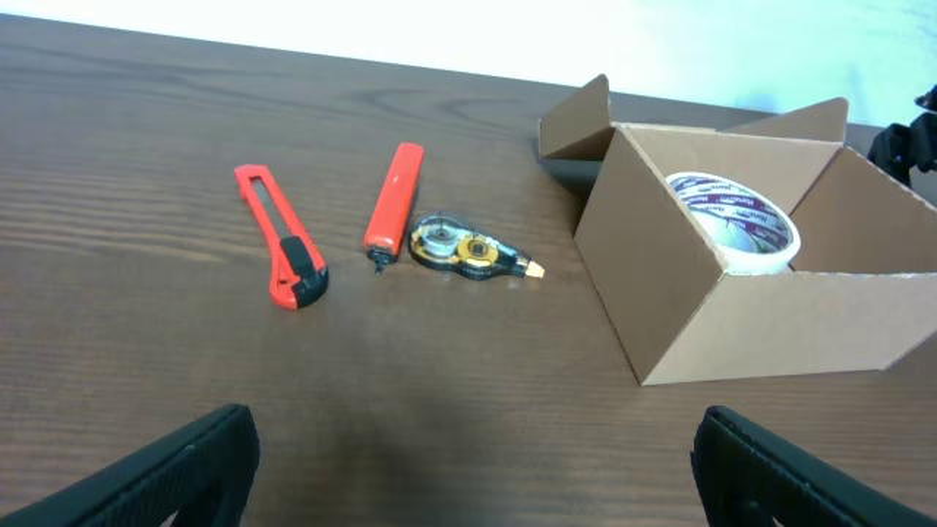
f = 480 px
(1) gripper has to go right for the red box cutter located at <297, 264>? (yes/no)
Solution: No.
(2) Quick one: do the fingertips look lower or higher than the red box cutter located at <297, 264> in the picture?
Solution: Lower.
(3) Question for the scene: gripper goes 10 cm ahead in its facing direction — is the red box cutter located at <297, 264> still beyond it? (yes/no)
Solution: Yes.
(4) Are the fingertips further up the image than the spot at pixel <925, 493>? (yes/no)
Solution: Yes.
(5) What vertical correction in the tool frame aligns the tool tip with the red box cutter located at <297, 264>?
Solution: Down: 5.6 cm.
